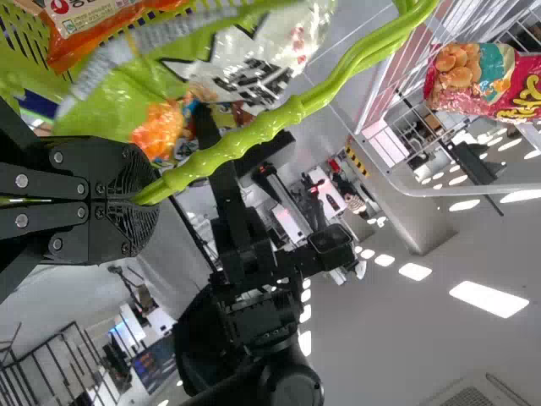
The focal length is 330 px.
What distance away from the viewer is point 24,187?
0.348 ft

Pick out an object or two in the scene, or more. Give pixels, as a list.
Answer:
- basket handle [280, 118]
